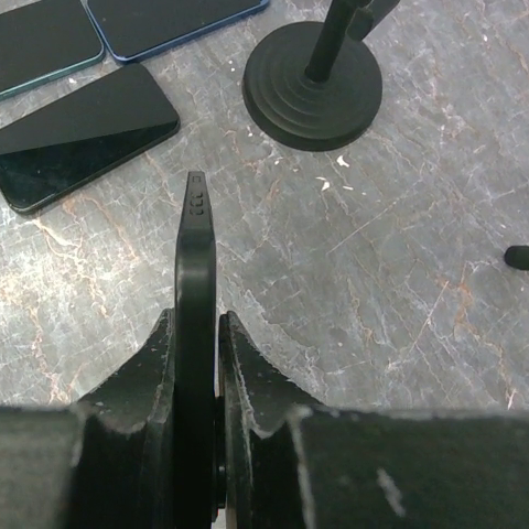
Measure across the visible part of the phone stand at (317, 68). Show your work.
Real span ~ 10.7 cm
Endpoints: (250, 57), (381, 80)
Apparent span = sqrt((381 - 250)**2 + (80 - 57)**2) = 133 px
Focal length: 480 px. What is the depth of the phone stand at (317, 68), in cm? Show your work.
Distance from the camera = focal length * real span / apparent span = 480 * 10.7 / 133 = 38.6 cm
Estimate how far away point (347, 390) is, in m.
0.337
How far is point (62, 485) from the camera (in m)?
0.031
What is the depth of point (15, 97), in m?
0.382
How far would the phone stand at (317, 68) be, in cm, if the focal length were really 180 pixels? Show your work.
Distance from the camera = focal length * real span / apparent span = 180 * 10.7 / 133 = 14.5 cm
